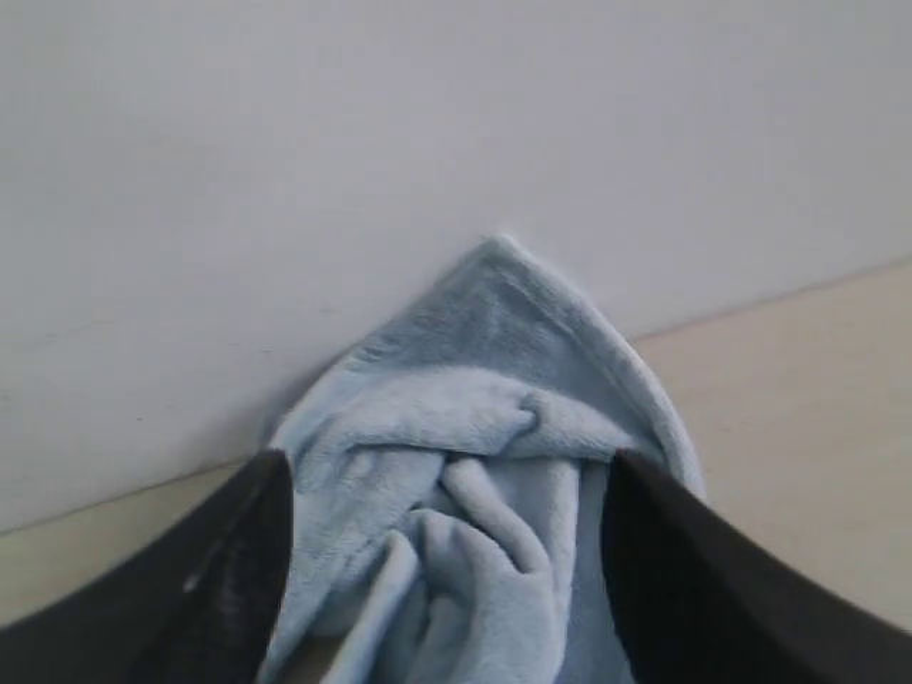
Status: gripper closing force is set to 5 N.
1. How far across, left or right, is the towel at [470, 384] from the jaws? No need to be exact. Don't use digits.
fifteen millimetres right
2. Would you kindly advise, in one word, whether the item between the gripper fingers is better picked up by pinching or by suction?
Pinching
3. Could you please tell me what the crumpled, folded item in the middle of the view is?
It looks like a cloth, probably a towel.
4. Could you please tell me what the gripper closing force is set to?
It is 5 N.
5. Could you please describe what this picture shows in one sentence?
A crumpled light blue-grey cloth, probably a towel, lies on a pale tan surface in front of a plain white background, with two dark gripper fingers in the foreground.
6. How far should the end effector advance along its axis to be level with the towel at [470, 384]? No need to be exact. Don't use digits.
two hundred ninety-five millimetres
